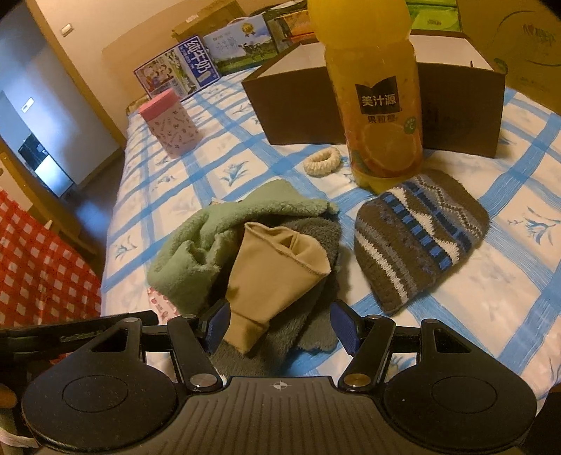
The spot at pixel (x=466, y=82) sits 186 mm from the camera.
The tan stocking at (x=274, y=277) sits 181 mm from the camera.
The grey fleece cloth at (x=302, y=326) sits 192 mm from the camera.
